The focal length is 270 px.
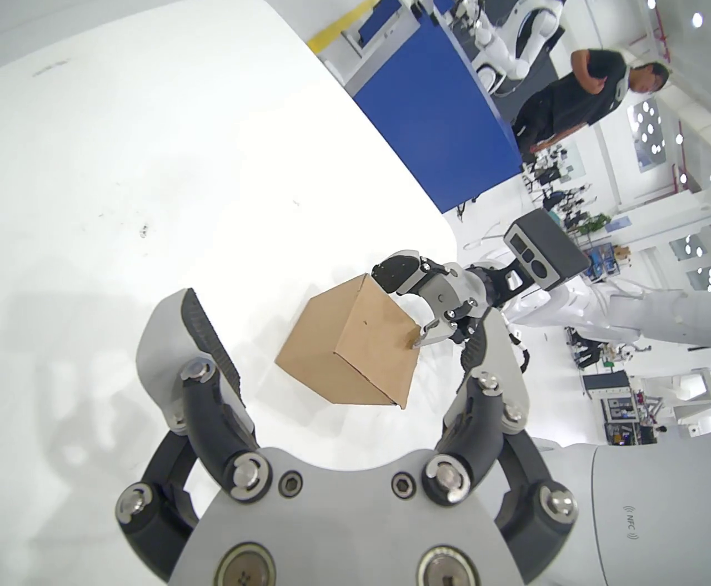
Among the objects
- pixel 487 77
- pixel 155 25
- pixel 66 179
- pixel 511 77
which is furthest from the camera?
pixel 487 77

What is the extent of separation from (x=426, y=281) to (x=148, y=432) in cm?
27.5

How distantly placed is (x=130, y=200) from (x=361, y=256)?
25.3cm

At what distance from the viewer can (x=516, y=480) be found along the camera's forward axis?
0.071m

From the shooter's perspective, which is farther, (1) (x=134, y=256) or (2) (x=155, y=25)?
(2) (x=155, y=25)

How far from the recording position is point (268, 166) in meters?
0.294

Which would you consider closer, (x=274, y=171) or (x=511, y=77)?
(x=274, y=171)

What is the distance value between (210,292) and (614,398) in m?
7.551

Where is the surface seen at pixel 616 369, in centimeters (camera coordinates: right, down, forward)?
(544.9, 140.4, 499.1)

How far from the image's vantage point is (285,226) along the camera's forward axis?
0.288 metres

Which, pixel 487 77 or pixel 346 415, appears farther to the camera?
pixel 487 77

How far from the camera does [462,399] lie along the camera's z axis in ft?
0.273

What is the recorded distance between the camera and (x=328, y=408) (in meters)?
0.265

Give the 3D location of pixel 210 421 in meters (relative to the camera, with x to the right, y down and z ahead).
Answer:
(-0.034, 0.031, 0.066)

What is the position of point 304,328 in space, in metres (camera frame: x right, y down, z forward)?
(-0.039, 0.026, 0.245)

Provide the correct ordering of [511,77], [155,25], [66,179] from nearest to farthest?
[66,179], [155,25], [511,77]

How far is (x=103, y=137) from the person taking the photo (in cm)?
18.9

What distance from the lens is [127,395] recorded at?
0.164m

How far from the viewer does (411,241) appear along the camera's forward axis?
1.543 ft

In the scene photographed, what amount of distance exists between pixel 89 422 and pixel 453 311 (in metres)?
0.295

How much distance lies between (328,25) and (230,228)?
2.805 meters

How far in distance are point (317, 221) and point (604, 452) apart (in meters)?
0.541

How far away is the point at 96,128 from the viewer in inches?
7.34
